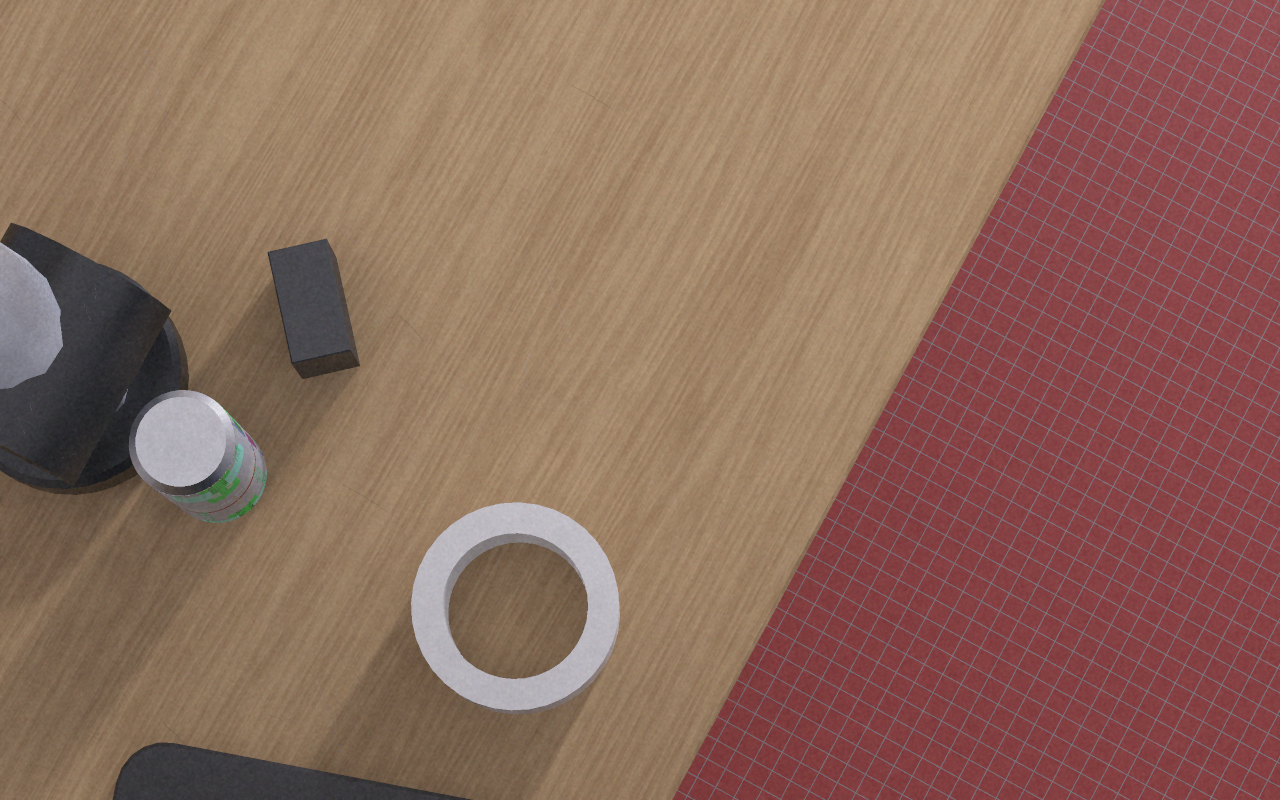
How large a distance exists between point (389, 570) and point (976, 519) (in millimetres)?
780

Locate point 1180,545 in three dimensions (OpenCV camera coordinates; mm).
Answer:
(412, 111, 2282)

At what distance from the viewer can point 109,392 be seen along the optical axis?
1516 mm

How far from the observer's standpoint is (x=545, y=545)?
1600mm

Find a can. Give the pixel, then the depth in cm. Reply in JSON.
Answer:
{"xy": [197, 456], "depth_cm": 148.4}

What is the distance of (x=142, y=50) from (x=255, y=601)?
31.2cm

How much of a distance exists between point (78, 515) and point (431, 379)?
0.204 meters

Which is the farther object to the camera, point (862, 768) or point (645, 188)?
point (862, 768)

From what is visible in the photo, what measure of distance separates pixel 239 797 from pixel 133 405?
0.705ft

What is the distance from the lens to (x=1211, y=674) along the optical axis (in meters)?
2.267

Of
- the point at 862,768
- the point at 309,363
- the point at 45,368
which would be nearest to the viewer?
the point at 45,368

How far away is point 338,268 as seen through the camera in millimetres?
1630

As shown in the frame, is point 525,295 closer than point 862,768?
Yes

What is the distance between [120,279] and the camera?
1501 millimetres

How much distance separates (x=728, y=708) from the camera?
2.264 meters

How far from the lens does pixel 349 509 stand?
1.615 metres

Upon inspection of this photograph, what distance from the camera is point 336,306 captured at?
1.578 metres

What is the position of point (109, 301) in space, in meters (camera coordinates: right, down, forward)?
(-0.266, -0.049, 1.500)
